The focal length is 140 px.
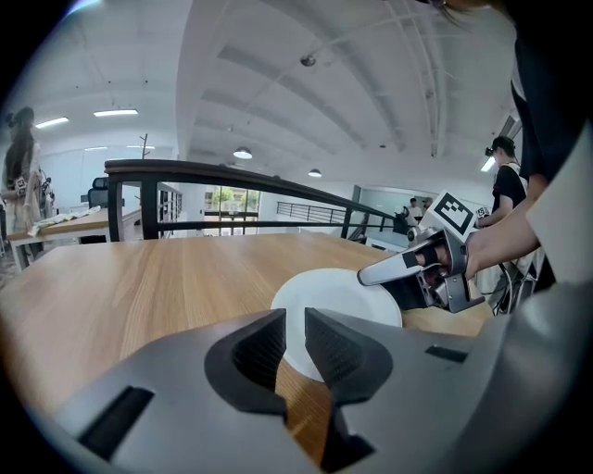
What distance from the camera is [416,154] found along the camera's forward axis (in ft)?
12.84

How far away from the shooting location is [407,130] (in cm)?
306.8

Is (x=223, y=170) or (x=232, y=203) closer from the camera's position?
(x=223, y=170)

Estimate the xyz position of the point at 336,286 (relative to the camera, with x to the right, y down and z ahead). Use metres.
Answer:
(0.059, 0.069, 0.191)

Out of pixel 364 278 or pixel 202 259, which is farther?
pixel 202 259

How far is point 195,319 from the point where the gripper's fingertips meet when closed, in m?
0.15

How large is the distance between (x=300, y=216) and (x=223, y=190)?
4726mm

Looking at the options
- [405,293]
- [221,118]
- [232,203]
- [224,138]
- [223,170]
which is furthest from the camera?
[232,203]

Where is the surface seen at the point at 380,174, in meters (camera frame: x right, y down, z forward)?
(3.610, -2.725, 5.154)

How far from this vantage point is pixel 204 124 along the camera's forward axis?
3746mm

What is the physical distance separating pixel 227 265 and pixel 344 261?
1.055 ft

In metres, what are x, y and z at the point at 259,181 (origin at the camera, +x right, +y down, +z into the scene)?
(-0.167, -0.266, 0.625)

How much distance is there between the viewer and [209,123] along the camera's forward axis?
3.76 m

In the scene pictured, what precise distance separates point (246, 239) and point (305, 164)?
25.823ft

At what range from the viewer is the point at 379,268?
6.77 inches

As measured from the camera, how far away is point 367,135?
13.886ft

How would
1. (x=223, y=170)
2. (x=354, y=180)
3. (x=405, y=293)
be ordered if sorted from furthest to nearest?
(x=354, y=180)
(x=223, y=170)
(x=405, y=293)

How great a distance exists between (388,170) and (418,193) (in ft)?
5.11

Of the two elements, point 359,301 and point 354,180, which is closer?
point 359,301

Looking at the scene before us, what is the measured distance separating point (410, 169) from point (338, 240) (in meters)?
6.22

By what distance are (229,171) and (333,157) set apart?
23.763 ft

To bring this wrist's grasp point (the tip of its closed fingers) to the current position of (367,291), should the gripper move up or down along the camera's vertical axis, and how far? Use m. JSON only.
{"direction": "down", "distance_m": 0.023}

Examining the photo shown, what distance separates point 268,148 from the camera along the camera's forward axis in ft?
19.38

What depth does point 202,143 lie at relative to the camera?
4.99 meters

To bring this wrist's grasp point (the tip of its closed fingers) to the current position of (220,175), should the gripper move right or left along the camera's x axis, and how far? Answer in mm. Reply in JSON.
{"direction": "left", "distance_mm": 312}

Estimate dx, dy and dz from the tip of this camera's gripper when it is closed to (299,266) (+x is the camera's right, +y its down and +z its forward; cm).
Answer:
(0.3, 1.5, 23.1)

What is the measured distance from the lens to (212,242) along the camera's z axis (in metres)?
0.41
